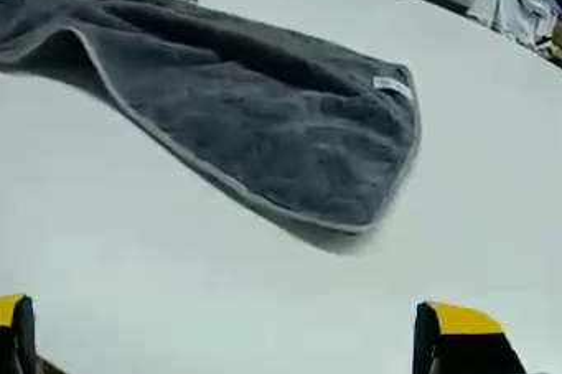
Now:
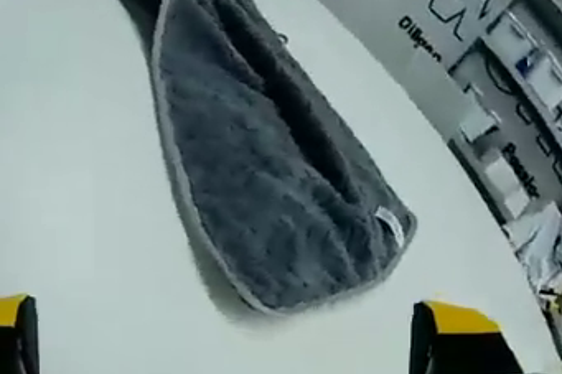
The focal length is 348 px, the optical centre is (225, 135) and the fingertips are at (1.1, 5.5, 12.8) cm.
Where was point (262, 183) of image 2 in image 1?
[284, 135]
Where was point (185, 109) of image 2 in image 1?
[181, 125]
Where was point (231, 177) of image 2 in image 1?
[260, 150]
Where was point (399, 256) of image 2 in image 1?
[416, 105]
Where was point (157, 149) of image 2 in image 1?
[188, 172]
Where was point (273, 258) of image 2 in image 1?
[337, 184]
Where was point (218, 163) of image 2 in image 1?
[243, 148]
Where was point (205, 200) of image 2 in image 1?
[260, 184]
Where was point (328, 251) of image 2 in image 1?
[368, 145]
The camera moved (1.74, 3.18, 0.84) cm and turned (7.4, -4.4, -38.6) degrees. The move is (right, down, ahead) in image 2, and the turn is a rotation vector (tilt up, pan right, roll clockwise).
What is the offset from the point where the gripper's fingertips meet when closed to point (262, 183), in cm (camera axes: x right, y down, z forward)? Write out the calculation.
Match in image 1: (284, 135)
Lens distortion: small
Without the rotation = (284, 135) rotated by (-7.4, 4.4, 38.6) degrees = (283, 224)
Parallax in y = 224 - 183 = 41 px
Pixels from centre = 224 - 135 = 89 px
Depth = (focal length * move down - pixels from centre * move ahead) / parallax = (348 * 3.18 - 89 * 0.84) / 41 = (1106.64 - 74.76) / 41 = 1031.88 / 41 = 25.2 cm
Right of the camera = (x - centre x) * depth / focal length = (262 - 225) * 25.2 / 348 = 2.7 cm
Down from the camera = (y - centre y) * depth / focal length = (183 - 135) * 25.2 / 348 = 3.5 cm
From the fingertips = (right, down, depth) - fingertips = (2.7, 3.5, 25.2) - (1.1, 5.5, 12.8) = (1.6, -2.0, 12.4) cm
If I closed now, would that point be between the fingertips? no
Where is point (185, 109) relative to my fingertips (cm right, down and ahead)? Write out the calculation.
Match in image 1: (181, 125)
Lens distortion: small
Without the rotation = (181, 125) rotated by (-7.4, 4.4, 38.6) degrees = (207, 150)
Parallax in y = 150 - 109 = 41 px
Pixels from centre = 150 - 135 = 15 px
Depth = (focal length * move down - pixels from centre * move ahead) / parallax = (348 * 3.18 - 15 * 0.84) / 41 = (1106.64 - 12.6) / 41 = 1094.04 / 41 = 26.7 cm
Right of the camera = (x - centre x) * depth / focal length = (185 - 225) * 26.7 / 348 = -3.1 cm
Down from the camera = (y - centre y) * depth / focal length = (109 - 135) * 26.7 / 348 = -2.0 cm
From the fingertips = (right, down, depth) - fingertips = (-3.1, -2.0, 26.7) - (1.1, 5.5, 12.8) = (-4.2, -7.5, 13.9) cm
If I closed now, would that point be between the fingertips? no
